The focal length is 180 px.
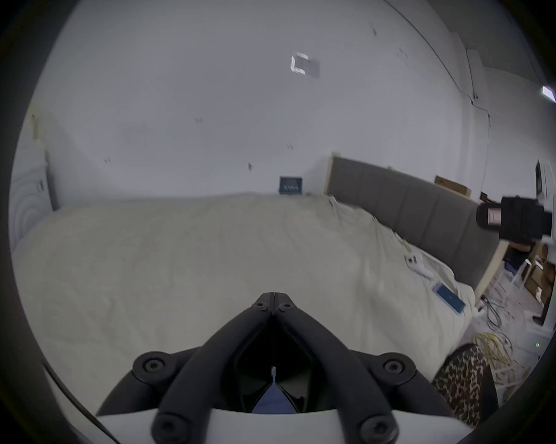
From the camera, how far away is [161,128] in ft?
2.60

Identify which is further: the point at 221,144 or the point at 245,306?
the point at 221,144

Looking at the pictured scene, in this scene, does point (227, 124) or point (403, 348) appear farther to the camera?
point (227, 124)

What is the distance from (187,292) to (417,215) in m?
0.88

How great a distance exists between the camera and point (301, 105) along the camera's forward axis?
1023mm

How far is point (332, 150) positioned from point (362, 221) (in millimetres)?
705

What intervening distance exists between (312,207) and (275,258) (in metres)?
0.51

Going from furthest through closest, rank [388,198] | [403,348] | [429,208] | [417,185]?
[388,198] > [417,185] > [429,208] > [403,348]

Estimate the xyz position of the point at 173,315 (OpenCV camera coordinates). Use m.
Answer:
(-0.218, 0.197, 0.290)

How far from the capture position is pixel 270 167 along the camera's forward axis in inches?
45.12

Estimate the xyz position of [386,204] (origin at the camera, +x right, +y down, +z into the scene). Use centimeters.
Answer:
(54.8, -8.5, 77.1)

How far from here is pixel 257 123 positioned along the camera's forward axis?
3.260 feet

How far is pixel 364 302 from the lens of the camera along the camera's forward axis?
0.39m

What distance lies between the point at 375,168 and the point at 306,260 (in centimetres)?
67.2

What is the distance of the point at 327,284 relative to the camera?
1.459 ft

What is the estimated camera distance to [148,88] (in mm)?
640

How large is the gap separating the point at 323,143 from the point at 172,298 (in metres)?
1.30

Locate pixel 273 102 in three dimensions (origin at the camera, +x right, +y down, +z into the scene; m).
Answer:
(-0.029, -0.772, 0.958)

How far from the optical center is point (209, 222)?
683mm

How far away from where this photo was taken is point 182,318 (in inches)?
11.44

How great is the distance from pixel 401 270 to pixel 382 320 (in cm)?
26.0

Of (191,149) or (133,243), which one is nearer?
(133,243)

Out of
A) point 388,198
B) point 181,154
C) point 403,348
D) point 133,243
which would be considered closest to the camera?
point 403,348
